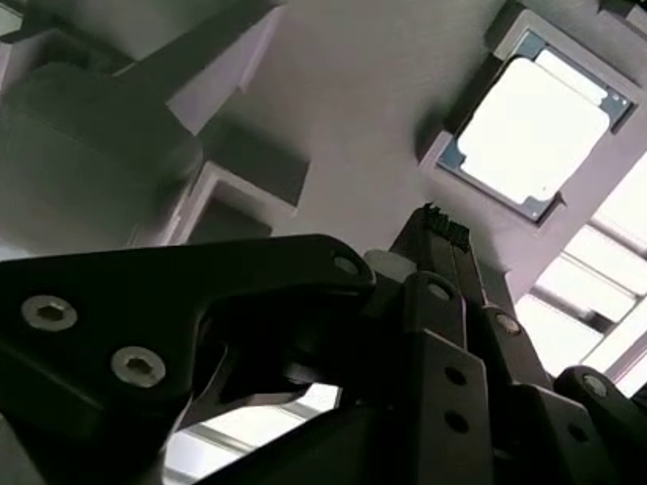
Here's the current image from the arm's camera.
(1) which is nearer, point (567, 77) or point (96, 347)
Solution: Point (96, 347)
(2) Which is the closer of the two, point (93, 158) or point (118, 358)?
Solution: Point (118, 358)
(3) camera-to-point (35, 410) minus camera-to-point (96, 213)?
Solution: About -2.9 cm
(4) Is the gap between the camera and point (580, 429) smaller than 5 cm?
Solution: No
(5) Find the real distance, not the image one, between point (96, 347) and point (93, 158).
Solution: About 3.4 cm
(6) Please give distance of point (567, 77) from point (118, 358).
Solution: About 18.4 cm
